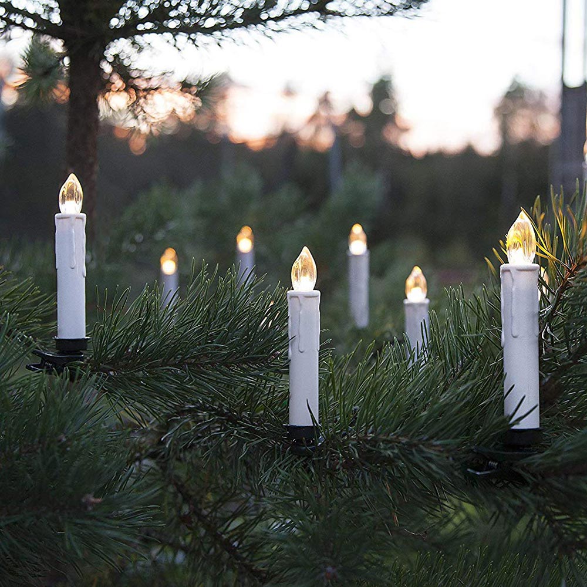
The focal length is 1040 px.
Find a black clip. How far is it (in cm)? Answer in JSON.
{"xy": [501, 462], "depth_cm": 58.3}
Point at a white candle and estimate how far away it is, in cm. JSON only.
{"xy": [521, 326], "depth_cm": 57.7}
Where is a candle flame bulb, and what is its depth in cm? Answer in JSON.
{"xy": [521, 241], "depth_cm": 58.5}
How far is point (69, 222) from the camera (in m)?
0.680
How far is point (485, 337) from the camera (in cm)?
65.0
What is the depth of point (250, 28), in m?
0.872
